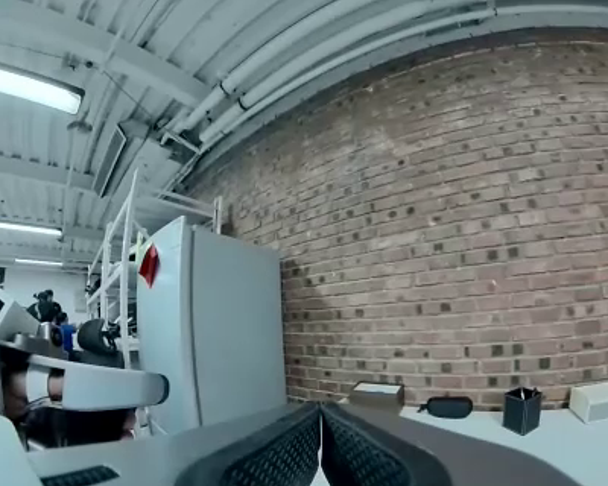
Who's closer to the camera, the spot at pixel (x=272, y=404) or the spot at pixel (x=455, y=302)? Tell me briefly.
It looks like the spot at pixel (x=455, y=302) is nearer.
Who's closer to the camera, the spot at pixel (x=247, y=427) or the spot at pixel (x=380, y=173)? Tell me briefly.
It looks like the spot at pixel (x=247, y=427) is nearer.
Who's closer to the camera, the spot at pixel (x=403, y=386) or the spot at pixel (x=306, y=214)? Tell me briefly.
It looks like the spot at pixel (x=403, y=386) is nearer.
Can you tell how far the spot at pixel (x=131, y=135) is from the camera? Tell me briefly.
166.9 centimetres.
